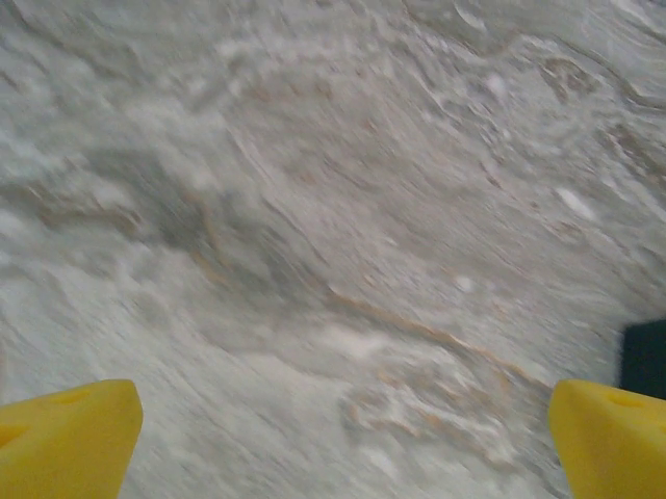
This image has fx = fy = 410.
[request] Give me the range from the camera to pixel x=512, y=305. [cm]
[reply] 26 centimeters.
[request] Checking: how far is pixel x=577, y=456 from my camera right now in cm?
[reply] 8 centimeters.
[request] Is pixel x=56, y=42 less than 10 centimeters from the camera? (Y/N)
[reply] N.
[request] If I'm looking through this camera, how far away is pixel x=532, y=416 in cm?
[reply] 24 centimeters.
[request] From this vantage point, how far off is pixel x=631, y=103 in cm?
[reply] 34 centimeters.
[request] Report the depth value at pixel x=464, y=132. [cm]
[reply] 30 centimeters.
